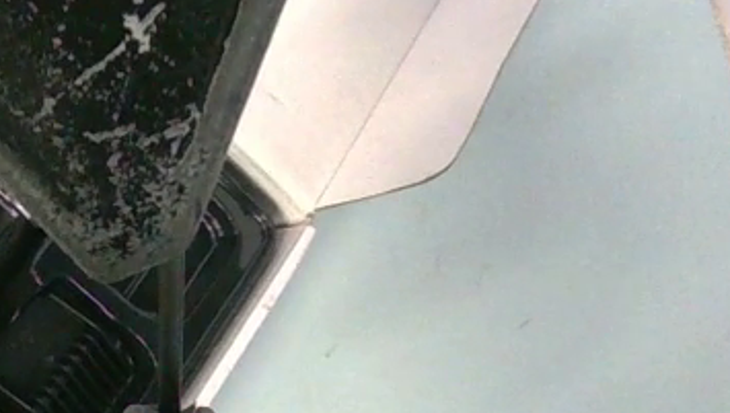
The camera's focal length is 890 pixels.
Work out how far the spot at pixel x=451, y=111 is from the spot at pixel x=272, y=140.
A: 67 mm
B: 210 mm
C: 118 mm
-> A
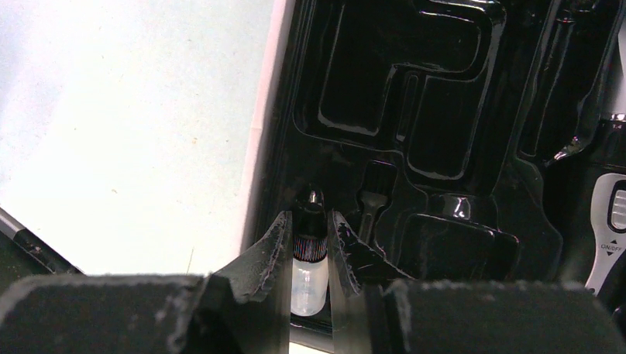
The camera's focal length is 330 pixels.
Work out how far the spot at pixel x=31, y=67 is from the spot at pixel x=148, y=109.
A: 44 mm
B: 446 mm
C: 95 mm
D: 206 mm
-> C
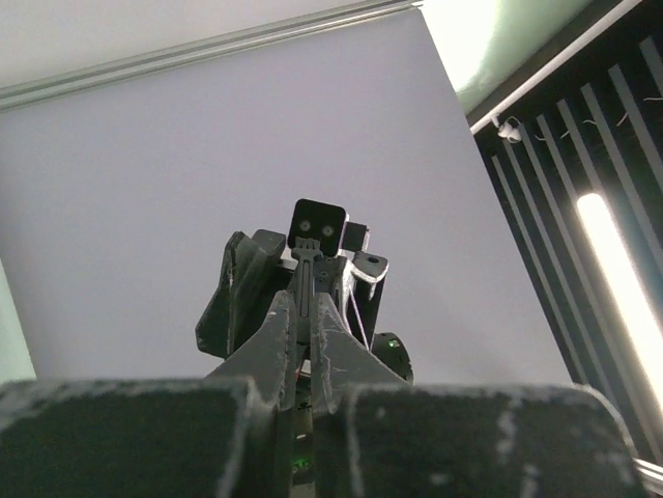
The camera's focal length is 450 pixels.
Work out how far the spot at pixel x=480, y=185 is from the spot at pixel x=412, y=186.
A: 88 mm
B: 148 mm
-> B
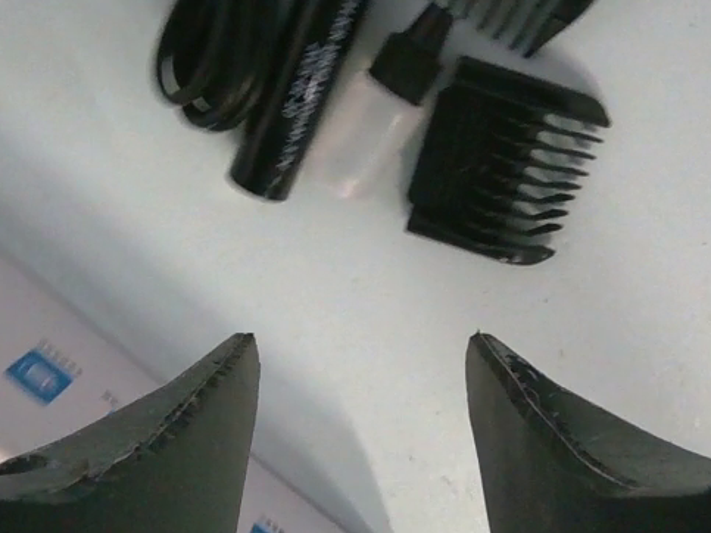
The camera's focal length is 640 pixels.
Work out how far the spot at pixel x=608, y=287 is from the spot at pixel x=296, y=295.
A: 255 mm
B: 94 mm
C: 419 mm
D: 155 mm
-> B
